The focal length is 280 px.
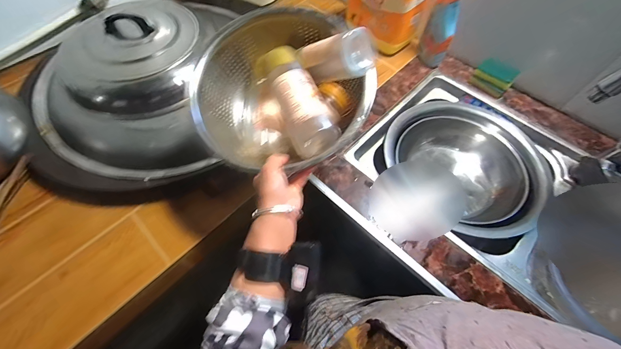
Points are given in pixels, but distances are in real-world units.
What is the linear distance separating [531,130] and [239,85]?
26.55 inches

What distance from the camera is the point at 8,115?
21.49 inches

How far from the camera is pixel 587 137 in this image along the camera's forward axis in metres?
0.614

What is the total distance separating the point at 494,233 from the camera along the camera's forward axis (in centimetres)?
53.4

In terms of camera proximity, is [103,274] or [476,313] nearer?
[476,313]

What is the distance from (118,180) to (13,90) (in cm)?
38.2

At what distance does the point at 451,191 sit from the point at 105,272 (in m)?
0.774

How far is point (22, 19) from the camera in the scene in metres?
0.779

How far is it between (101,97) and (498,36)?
1110 mm

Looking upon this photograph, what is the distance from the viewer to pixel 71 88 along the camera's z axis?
658 mm

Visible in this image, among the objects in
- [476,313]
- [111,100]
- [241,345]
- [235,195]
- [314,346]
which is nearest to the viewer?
[476,313]

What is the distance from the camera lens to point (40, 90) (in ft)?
2.239

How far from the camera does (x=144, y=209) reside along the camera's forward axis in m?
0.560

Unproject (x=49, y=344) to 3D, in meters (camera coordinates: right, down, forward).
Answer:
(-0.442, 0.289, 0.469)

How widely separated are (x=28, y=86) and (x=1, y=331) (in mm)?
569

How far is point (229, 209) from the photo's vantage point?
22.29 inches

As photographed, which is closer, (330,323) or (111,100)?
(330,323)

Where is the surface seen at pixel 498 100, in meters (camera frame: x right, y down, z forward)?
(0.475, -0.186, 0.696)

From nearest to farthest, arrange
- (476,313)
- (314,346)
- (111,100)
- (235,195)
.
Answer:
(476,313), (314,346), (235,195), (111,100)

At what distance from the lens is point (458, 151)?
0.739 metres

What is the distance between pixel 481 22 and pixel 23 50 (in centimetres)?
130.4

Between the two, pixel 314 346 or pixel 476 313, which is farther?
pixel 314 346

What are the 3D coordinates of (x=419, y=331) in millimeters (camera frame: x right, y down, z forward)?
(84, 122, 213)
